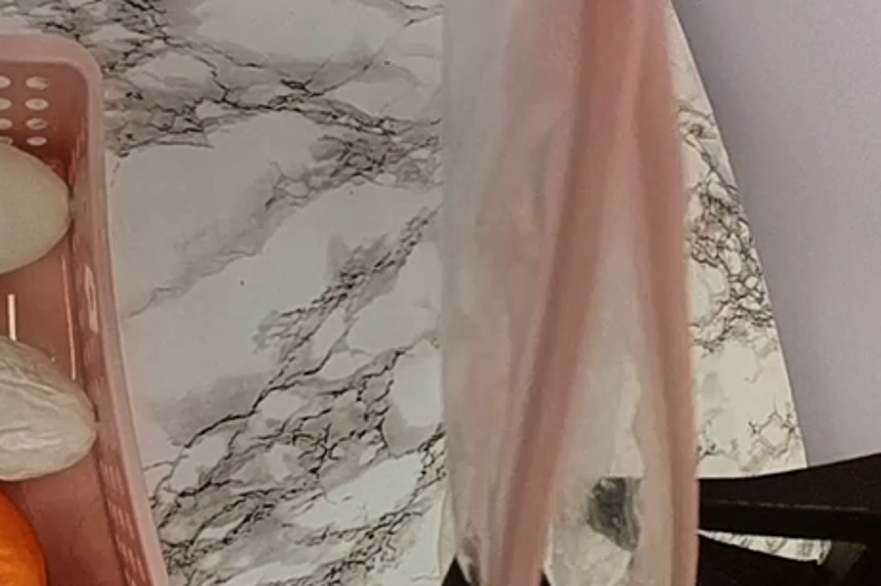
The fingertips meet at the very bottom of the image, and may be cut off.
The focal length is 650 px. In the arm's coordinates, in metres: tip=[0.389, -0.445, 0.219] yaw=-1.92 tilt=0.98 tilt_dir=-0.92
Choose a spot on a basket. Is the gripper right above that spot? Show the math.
Basket: at (23, 90)
Where the gripper would land: (200, 480)
Error right in the image ~ -0.100 m
Error up in the image ~ 0.128 m
Image right, in the arm's axes = (cos(yaw), sin(yaw)) = (cos(-1.92), sin(-1.92)) = (-0.342, -0.940)
Image up, in the arm's axes = (-sin(yaw), cos(yaw)) = (0.940, -0.342)
Move = error right * image right + error up * image up = -0.100 * (-0.342, -0.940) + 0.128 * (0.940, -0.342) = (0.155, 0.050) m
New position = tip + move = (0.389, -0.445) + (0.155, 0.050) = (0.544, -0.395) m
Distance to move = sqrt(0.155**2 + 0.050**2) = 0.163 m
Lined up (within 0.02 m)? 0.163 >= 0.02, so no
